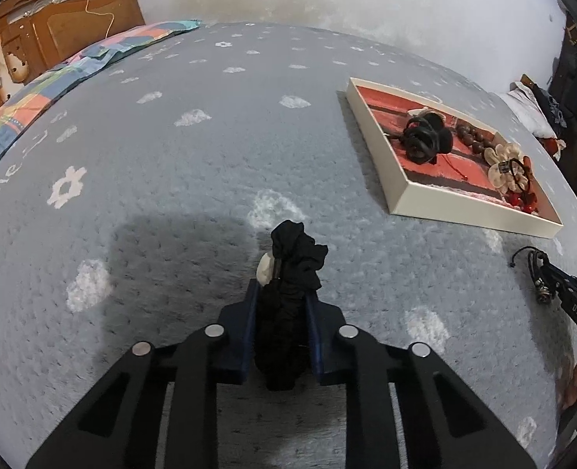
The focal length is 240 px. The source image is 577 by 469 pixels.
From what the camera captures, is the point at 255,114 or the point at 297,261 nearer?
the point at 297,261

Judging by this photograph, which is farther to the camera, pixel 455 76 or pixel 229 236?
pixel 455 76

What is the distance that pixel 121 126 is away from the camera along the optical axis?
215 millimetres

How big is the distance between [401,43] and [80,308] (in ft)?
5.205

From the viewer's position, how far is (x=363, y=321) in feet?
0.404

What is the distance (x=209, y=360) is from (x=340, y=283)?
0.092 m

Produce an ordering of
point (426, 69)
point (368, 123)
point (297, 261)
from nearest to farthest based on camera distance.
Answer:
point (297, 261) < point (368, 123) < point (426, 69)

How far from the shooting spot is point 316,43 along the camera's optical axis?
60.7 cm

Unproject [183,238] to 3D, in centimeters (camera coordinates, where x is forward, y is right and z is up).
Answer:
(14.2, -6.6, -0.2)

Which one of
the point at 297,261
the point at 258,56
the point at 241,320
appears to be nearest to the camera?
the point at 241,320

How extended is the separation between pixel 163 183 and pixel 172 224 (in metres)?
0.044

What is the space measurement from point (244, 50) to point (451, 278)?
0.619 meters

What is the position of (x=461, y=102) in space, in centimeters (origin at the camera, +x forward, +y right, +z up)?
(47.7, 50.2, 37.0)

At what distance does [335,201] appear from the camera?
0.177 m

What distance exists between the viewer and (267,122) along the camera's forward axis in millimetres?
236

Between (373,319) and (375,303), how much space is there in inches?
0.42

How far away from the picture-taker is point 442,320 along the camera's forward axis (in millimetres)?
125

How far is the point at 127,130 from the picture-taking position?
0.690 ft

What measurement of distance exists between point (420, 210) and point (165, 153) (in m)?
0.222

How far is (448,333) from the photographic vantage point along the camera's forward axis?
119 millimetres

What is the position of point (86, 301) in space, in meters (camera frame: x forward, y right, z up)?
(0.103, -0.121, -0.042)

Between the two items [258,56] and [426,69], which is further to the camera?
[426,69]

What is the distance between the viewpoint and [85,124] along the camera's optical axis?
21.9 cm
